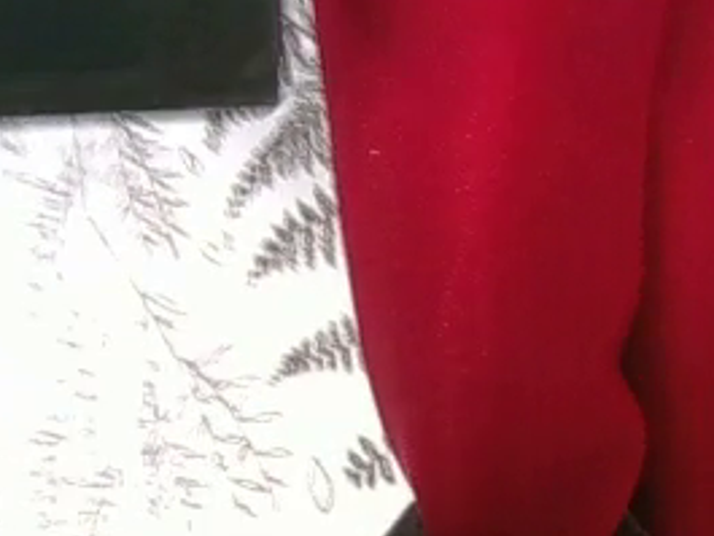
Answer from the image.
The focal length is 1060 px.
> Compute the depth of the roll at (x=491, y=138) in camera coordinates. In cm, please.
12.1 cm
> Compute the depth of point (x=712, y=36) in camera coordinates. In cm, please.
13.3 cm
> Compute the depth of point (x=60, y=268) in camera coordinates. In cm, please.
22.4 cm
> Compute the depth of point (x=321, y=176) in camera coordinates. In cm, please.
18.1 cm
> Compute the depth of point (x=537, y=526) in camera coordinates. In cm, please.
11.6 cm
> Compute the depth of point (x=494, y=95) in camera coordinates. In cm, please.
12.2 cm
